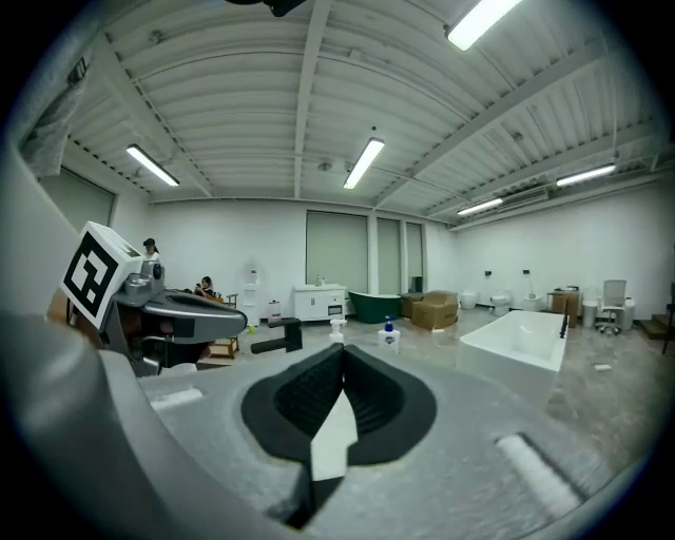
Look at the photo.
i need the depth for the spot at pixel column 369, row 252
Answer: 154.0 inches.
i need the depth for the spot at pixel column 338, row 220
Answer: 150.0 inches.
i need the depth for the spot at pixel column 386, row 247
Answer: 164.7 inches.
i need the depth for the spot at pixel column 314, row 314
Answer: 116.5 inches.
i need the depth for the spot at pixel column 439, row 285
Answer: 173.1 inches.
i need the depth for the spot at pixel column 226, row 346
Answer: 62.8 inches.
